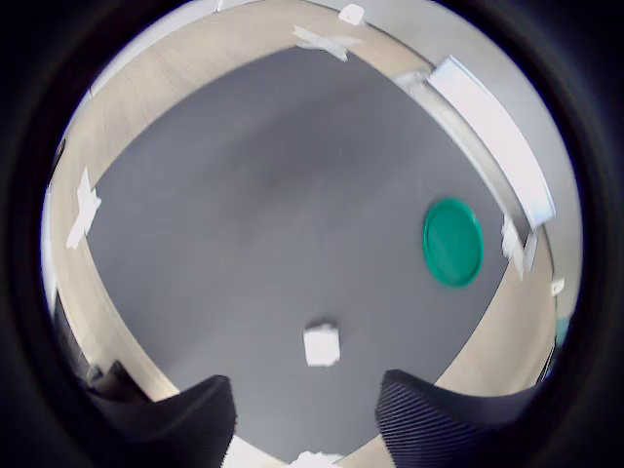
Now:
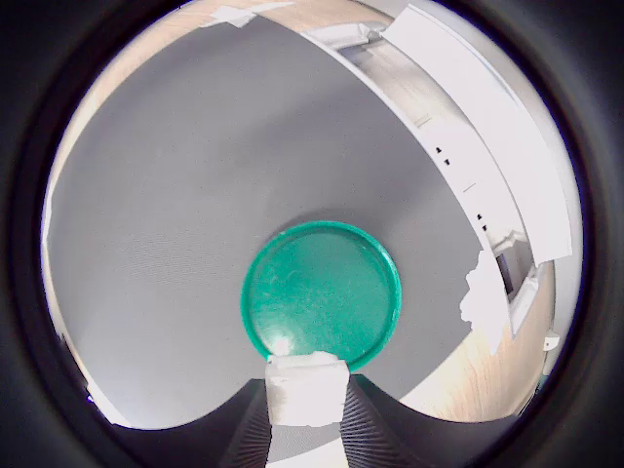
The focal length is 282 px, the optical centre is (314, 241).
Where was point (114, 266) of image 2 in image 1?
[311, 236]
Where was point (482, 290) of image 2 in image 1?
[508, 238]
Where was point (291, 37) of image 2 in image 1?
[388, 81]
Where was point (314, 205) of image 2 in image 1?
[440, 192]
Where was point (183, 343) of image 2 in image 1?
[386, 285]
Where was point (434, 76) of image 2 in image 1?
[460, 112]
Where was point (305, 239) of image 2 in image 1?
[442, 209]
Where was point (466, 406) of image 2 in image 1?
[516, 321]
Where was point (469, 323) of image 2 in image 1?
[507, 258]
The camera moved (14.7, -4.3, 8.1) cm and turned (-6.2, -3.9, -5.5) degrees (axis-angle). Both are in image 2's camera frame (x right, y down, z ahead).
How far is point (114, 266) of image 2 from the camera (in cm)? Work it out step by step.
In image 1: (311, 236)
Lens distortion: too large to triangulate
Depth ≈ 12.8 cm
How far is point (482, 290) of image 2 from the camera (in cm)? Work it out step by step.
In image 1: (508, 238)
Lens distortion: too large to triangulate
Depth ≈ 16.1 cm
